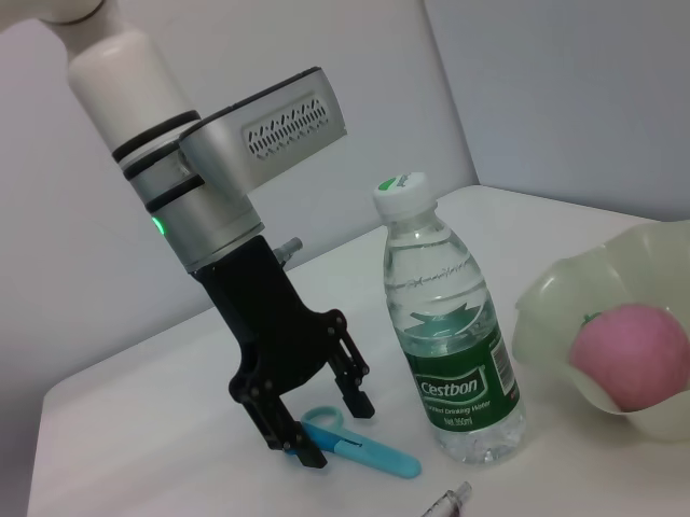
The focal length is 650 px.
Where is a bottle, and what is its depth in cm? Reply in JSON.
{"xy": [442, 311], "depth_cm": 36.0}
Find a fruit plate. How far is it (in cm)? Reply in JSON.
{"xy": [640, 266], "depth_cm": 46.8}
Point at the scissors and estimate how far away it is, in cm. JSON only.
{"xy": [331, 436], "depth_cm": 46.2}
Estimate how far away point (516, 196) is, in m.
0.799
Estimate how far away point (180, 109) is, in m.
0.357
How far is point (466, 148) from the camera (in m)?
0.891
